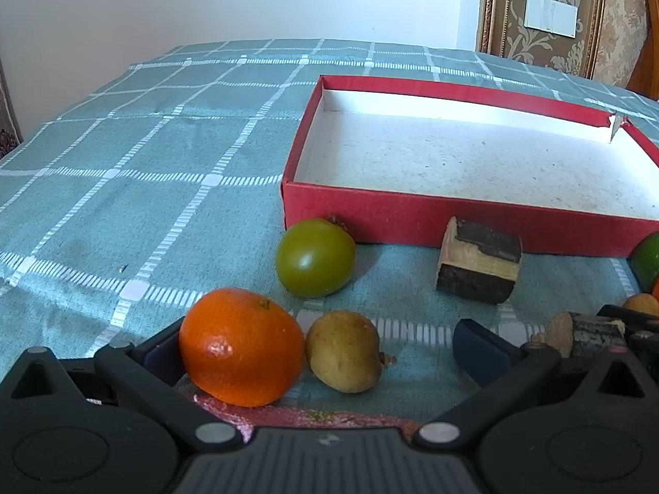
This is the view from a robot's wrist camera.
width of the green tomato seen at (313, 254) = 33mm
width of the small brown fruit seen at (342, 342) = 24mm
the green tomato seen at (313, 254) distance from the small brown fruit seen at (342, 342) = 43mm
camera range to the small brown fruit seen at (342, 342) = 123mm
